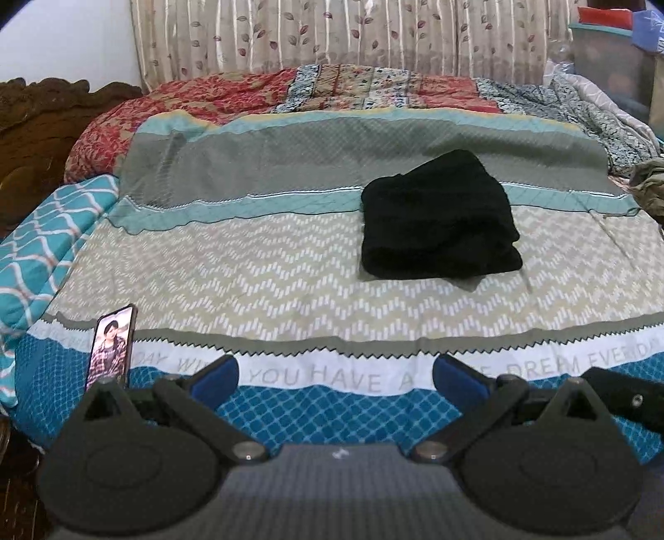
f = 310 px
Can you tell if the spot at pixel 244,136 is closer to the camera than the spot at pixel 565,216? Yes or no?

no

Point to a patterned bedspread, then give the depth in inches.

257,270, 16.1 inches

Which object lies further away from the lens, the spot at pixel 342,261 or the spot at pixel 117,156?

the spot at pixel 117,156

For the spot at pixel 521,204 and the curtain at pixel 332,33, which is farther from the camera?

the curtain at pixel 332,33

